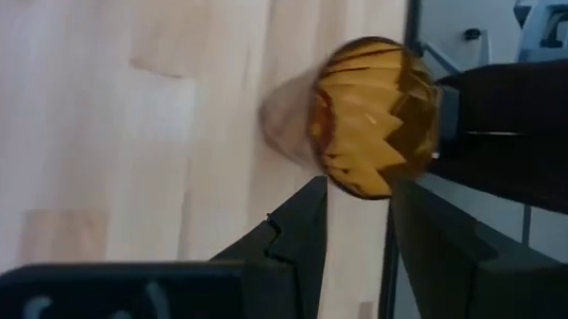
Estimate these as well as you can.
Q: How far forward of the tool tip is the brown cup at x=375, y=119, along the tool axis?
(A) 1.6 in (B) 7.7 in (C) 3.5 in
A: (C) 3.5 in
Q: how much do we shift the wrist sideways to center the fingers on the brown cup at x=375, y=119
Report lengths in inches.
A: Right 0.6 in
